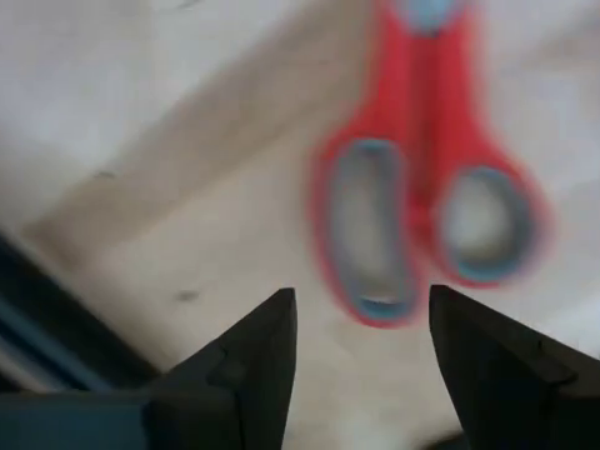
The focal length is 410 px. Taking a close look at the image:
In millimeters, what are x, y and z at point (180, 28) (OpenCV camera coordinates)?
(-34, -56, 117)

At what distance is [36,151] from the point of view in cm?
13.6

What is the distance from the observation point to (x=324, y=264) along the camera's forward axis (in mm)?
146

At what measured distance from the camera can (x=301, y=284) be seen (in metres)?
0.155

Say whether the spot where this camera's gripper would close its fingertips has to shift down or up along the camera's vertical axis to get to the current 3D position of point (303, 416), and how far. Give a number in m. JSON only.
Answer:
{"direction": "down", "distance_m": 0.071}

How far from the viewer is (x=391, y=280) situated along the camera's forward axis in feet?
0.489

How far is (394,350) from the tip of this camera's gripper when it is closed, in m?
0.073

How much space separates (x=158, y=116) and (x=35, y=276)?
0.241 feet

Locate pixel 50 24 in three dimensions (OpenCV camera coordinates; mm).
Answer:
(-71, -57, 118)

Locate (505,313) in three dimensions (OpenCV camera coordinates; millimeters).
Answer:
(82, 35, 157)

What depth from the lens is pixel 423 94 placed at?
11.6 cm

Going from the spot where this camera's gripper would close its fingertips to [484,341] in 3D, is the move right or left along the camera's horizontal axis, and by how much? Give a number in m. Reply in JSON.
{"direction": "right", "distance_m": 0.019}

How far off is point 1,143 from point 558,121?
7.02 inches

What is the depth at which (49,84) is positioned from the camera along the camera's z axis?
12.6 centimetres

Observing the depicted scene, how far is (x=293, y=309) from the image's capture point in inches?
3.72

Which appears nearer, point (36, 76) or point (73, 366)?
point (36, 76)

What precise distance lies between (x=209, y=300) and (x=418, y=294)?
81 millimetres

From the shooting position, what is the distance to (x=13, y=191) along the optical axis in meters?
0.143

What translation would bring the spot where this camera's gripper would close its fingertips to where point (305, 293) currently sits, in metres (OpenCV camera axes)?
(-0.014, 0.006, 0.049)

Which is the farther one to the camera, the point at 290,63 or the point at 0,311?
the point at 0,311

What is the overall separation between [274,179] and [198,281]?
5.2cm

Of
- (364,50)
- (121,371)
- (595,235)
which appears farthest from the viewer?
(121,371)

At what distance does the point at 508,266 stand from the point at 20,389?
191 millimetres

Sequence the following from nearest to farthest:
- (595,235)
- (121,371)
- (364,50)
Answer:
(364,50) → (595,235) → (121,371)

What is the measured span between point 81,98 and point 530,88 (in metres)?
0.137

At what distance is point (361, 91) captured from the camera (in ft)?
0.394
